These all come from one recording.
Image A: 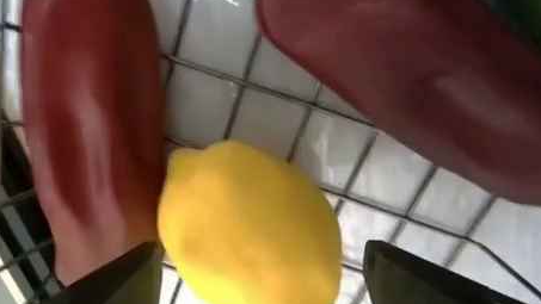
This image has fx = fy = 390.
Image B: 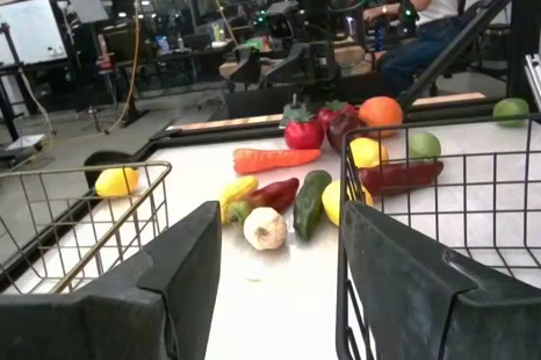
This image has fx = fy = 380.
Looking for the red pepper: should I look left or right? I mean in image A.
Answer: Left
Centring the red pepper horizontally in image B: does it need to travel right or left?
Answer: Left
